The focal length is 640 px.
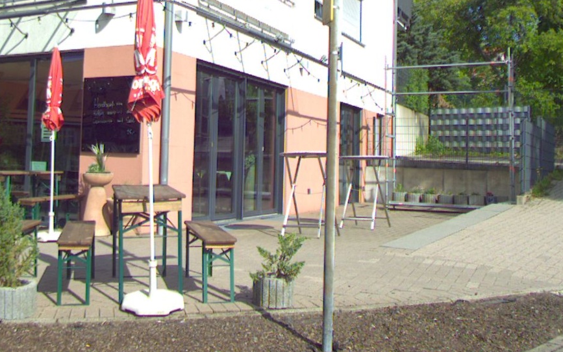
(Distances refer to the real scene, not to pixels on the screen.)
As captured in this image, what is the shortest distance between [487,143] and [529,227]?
53.6 ft

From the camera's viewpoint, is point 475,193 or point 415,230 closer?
point 415,230

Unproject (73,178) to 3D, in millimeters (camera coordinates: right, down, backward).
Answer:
(-3148, 60, -9426)

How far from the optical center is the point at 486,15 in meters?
28.0

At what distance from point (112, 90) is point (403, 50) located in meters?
17.8

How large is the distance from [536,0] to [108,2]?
2242cm

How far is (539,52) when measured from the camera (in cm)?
2717

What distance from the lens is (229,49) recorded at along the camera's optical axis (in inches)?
410

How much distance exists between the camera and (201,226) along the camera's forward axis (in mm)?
9753

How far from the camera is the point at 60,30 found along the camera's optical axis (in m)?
8.93

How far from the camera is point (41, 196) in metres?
7.95

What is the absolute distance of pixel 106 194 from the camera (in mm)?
8147

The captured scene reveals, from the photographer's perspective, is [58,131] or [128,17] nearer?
[58,131]

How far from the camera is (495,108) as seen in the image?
2441cm

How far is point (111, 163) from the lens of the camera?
853cm

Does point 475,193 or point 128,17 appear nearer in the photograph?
point 128,17

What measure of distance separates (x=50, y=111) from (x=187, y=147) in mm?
2406

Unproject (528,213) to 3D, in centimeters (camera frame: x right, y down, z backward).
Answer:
(357, 51, -1023)

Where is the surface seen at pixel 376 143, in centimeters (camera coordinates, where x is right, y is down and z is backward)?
(246, -86, -1784)

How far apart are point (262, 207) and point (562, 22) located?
2137 centimetres

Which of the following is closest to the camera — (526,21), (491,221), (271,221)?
(491,221)

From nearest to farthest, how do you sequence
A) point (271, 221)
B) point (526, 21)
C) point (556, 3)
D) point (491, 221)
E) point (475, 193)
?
point (491, 221) < point (271, 221) < point (475, 193) < point (526, 21) < point (556, 3)

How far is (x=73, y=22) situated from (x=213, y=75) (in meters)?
2.47
